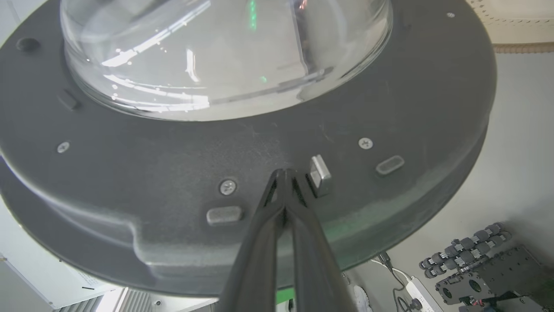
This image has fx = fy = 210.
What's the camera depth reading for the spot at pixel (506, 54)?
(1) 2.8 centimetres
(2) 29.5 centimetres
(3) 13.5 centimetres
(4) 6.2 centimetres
(2) 29.5 centimetres
